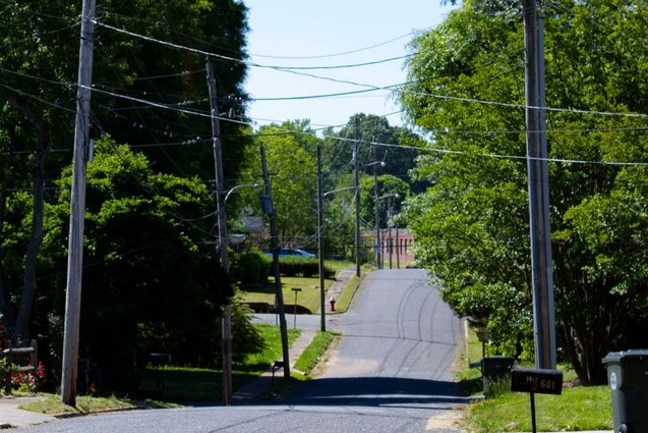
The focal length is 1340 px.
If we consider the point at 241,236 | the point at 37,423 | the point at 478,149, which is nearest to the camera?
the point at 37,423

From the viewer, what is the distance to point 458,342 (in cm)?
6984

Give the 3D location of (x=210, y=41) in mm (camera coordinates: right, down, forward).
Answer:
(-5080, -7810, 59727)

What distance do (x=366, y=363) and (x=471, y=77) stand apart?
89.9ft

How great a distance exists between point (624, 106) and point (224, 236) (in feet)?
43.1

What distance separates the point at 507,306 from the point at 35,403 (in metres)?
13.9

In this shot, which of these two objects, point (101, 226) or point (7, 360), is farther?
point (101, 226)

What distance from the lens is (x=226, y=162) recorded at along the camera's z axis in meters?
68.7

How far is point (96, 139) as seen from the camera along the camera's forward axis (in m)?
43.1

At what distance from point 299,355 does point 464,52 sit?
945 inches

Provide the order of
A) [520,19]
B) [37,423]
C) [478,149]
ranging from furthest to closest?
[520,19] → [478,149] → [37,423]

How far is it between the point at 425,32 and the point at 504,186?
16739 mm

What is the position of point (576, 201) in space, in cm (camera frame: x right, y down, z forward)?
(624, -38, 3392)

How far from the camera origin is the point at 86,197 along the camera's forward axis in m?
39.6

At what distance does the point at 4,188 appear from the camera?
38513 mm

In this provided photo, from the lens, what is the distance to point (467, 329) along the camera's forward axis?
73.9 m

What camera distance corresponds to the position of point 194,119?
58.2 metres

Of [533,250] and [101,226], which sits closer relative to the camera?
[533,250]

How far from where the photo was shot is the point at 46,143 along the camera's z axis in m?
38.6

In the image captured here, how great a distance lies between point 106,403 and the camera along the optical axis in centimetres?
3018

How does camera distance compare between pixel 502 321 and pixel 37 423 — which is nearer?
pixel 37 423

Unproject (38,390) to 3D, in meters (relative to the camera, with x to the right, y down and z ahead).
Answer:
(-6.77, 4.13, 31.55)

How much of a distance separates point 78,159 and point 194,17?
94.6 feet
